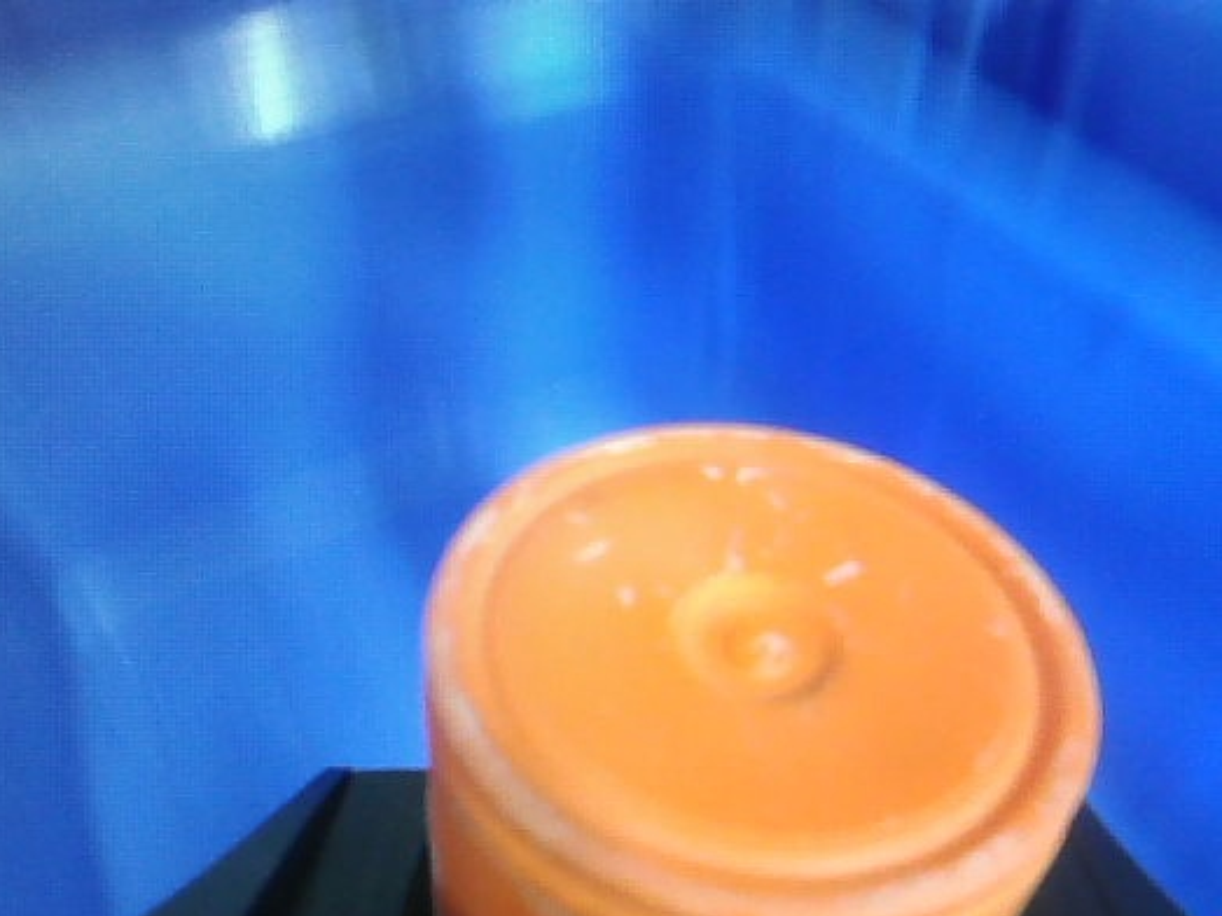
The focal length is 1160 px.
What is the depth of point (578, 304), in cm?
44.7
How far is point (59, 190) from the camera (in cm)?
32.6
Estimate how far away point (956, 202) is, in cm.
31.4
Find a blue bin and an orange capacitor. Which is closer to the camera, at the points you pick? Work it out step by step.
Blue bin: pixel (281, 351), depth ≈ 39.4 cm
Orange capacitor: pixel (758, 704), depth ≈ 8.0 cm
Comparison: 8.0 < 39.4
Closer: orange capacitor
